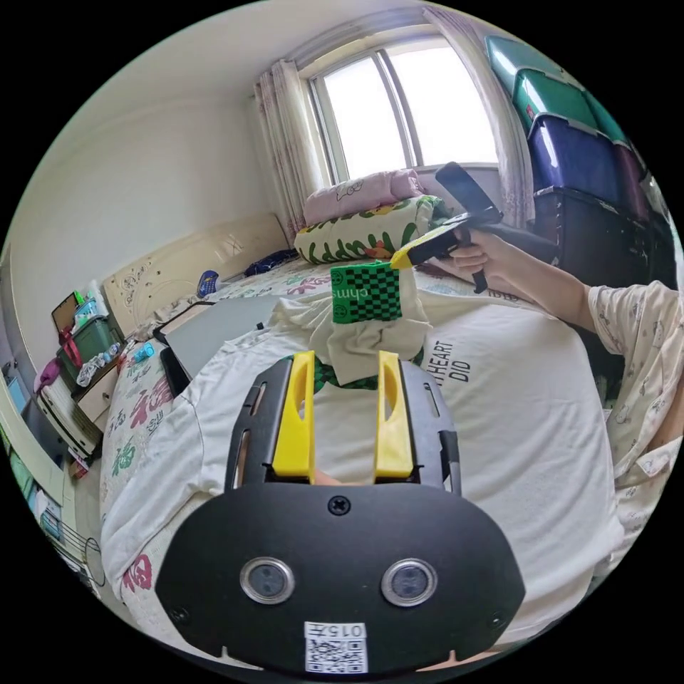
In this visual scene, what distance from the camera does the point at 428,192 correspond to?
4.704ft

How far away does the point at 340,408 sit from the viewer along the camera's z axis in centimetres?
32.6

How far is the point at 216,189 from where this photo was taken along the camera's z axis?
194.3 cm

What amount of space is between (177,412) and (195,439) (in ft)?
0.497

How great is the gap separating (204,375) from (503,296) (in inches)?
40.48

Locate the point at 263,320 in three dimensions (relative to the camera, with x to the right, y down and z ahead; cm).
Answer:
(-33.3, -11.1, 77.5)

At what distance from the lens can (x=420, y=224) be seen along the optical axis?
1.058m

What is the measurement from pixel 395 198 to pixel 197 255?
2412 mm

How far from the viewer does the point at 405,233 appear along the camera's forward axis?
1133 millimetres

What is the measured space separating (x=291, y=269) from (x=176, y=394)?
168.1 centimetres

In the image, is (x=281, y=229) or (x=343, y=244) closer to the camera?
(x=343, y=244)

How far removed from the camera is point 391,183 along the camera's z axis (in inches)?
44.09

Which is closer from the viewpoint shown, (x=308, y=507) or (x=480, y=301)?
(x=308, y=507)

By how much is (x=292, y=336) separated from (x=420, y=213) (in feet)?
3.742

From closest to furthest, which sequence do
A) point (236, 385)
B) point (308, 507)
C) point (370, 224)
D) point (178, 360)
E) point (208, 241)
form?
point (308, 507) < point (236, 385) < point (178, 360) < point (370, 224) < point (208, 241)

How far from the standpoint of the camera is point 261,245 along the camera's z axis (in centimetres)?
267.4

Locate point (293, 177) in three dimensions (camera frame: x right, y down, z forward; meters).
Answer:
(-0.665, -2.234, 2.013)

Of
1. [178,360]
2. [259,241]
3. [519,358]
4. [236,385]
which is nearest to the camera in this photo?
[519,358]

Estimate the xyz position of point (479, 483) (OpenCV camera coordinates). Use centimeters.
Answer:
(16.4, 16.5, 17.3)

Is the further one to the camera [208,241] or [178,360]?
[208,241]

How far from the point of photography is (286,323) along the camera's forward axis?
0.664 m

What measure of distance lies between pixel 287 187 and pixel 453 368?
3013 mm

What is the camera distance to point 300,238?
171.9cm
